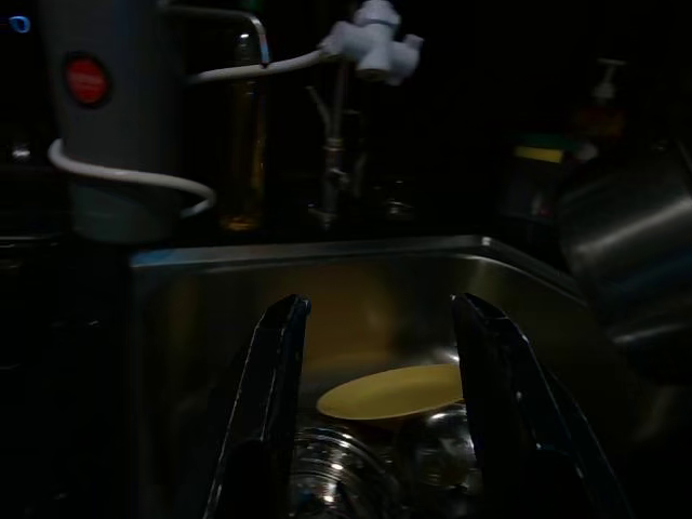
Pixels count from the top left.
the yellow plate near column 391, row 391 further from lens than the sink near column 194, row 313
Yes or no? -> yes
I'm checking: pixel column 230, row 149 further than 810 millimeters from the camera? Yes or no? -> no
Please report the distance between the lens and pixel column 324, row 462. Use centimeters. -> around 46 centimeters
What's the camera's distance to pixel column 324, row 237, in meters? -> around 0.58 meters
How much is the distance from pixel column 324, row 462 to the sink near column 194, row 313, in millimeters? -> around 214 millimeters
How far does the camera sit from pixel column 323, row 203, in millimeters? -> around 600 millimeters
